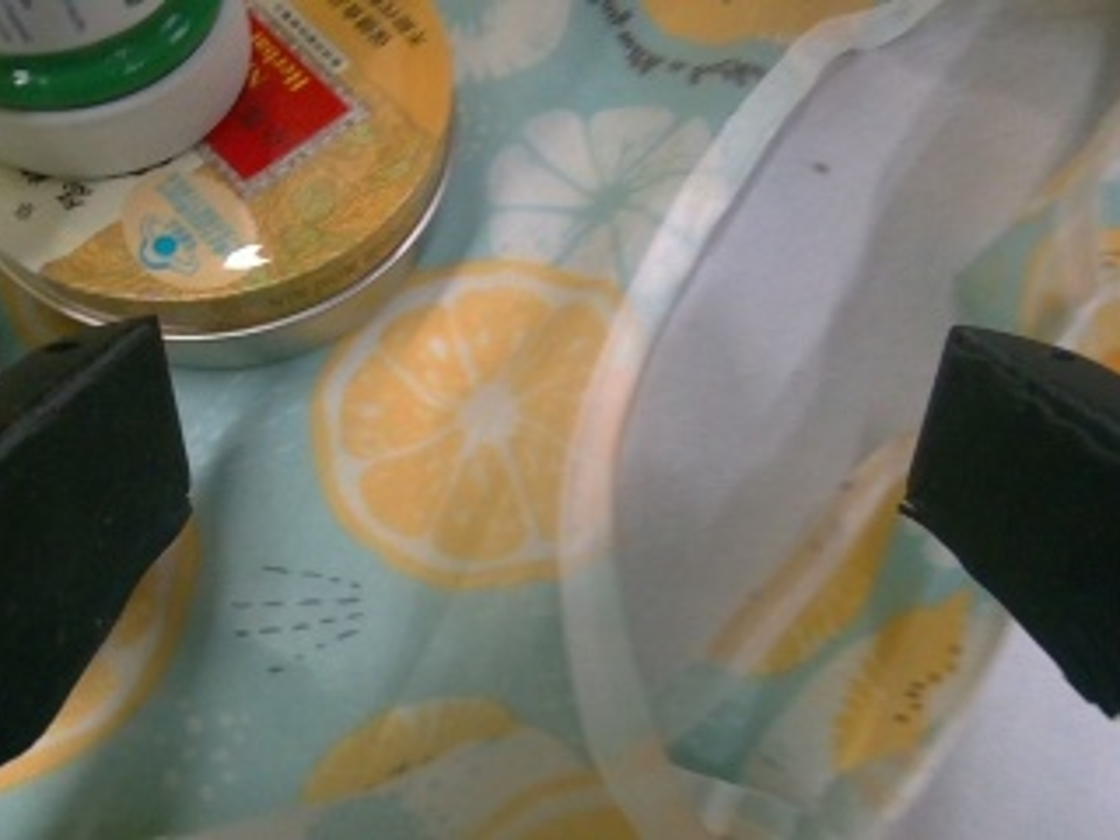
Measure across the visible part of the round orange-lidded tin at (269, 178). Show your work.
True size ≈ 6.1 cm
Edge pixels: (3, 271), (449, 117)
Apparent size = sqrt((449 - 3)^2 + (271 - 117)^2) = 472 px
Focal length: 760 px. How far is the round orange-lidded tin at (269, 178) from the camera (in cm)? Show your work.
Depth = focal length * true size / apparent size = 760 * 6.1 / 472 = 9.8 cm
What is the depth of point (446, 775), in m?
0.095
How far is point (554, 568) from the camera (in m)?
0.104
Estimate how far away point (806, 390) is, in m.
0.123
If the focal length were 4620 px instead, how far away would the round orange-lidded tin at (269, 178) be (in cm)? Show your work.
Depth = focal length * true size / apparent size = 4620 * 6.1 / 472 = 59.7 cm
